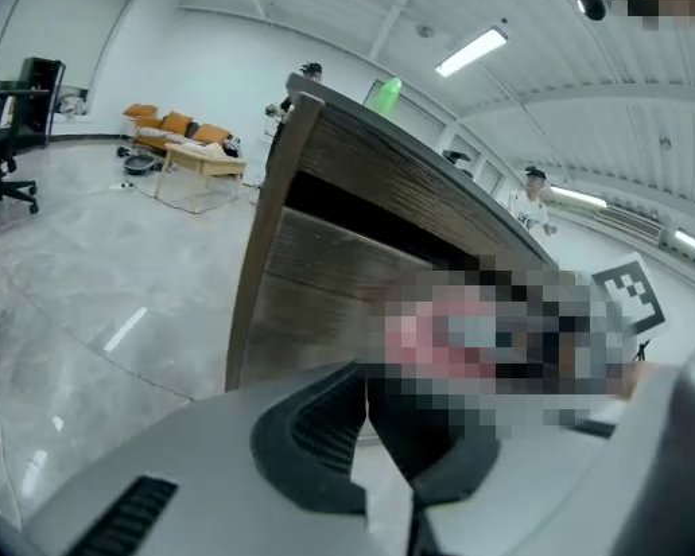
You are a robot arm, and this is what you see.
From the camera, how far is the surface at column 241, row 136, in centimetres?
274.6

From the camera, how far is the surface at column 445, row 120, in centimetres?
299.0

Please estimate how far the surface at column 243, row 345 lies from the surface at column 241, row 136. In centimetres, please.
385.6

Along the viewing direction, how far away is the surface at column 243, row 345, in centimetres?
21.6

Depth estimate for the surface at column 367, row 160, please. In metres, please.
0.143

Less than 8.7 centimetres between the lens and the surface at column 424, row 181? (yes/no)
no

